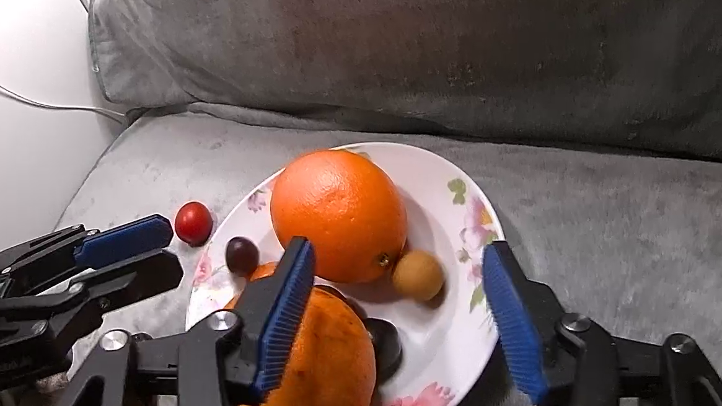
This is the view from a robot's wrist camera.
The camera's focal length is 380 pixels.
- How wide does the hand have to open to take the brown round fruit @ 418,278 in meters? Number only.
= 0.023
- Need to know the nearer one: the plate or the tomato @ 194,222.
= plate
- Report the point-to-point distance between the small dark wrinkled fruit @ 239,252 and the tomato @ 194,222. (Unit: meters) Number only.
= 0.091
